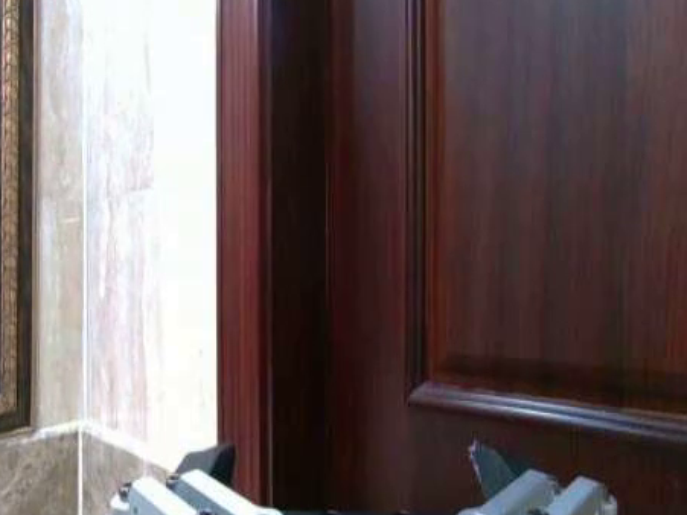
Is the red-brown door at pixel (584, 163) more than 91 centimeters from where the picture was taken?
no
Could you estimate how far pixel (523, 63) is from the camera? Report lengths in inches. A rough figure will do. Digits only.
20
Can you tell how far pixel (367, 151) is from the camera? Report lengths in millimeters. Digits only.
610
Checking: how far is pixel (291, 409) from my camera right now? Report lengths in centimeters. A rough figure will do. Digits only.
59
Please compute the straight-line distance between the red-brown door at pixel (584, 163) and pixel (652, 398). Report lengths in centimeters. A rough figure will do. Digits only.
17
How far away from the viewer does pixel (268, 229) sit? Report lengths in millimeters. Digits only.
575
